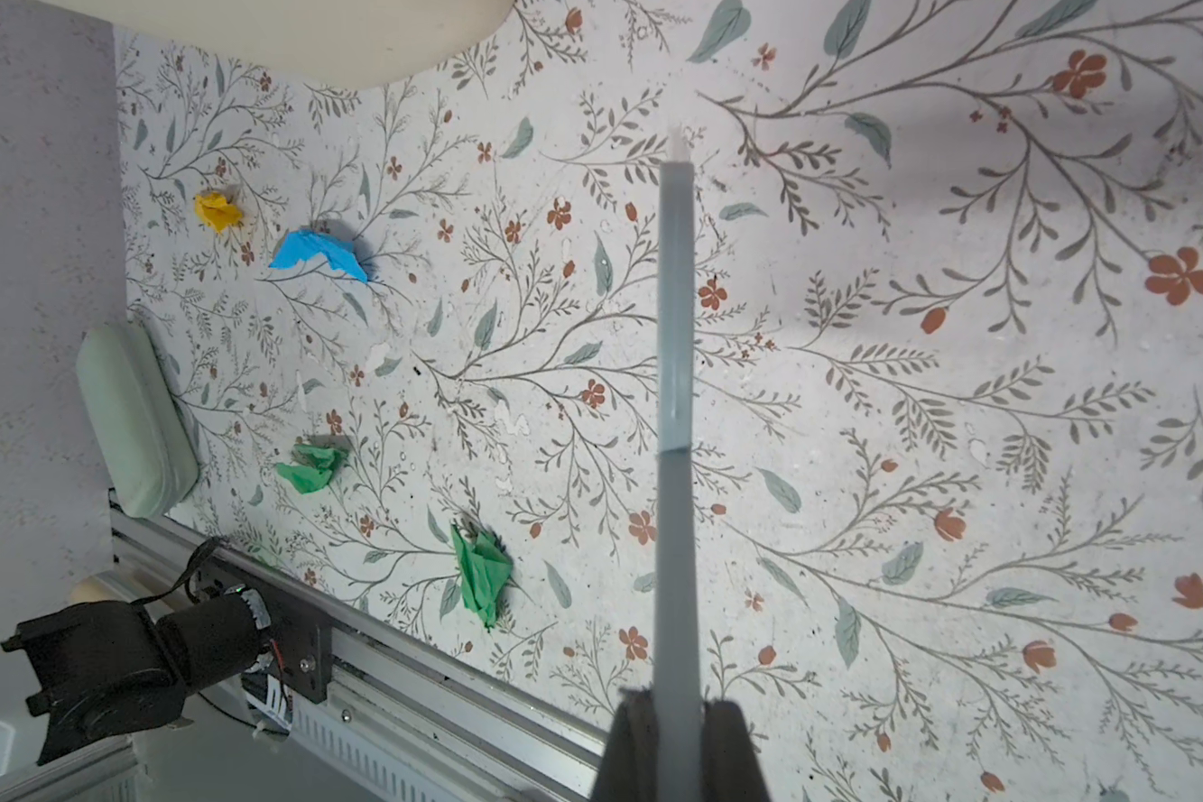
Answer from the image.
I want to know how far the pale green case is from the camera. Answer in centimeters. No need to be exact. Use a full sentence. The distance from the camera to the pale green case is 55 cm.
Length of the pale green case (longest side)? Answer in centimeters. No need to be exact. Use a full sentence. The physical length of the pale green case comes to roughly 18 cm.
